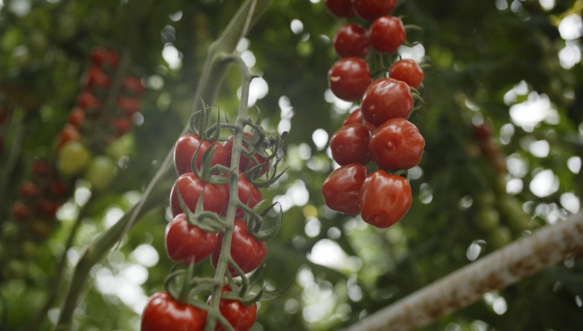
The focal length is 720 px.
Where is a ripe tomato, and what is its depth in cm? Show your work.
Location: (194, 192)
Edge pixels: (170, 191), (228, 198)
Span in pixels = sqrt((228 - 170)^2 + (198 - 191)^2) = 58 px
Actual span ≈ 3.1 cm
Distance from the camera = focal length * actual span / span in pixels = 720 * 3.1 / 58 = 38.5 cm
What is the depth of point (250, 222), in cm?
38.1
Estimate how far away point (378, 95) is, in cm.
42.8
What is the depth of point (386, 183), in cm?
41.1
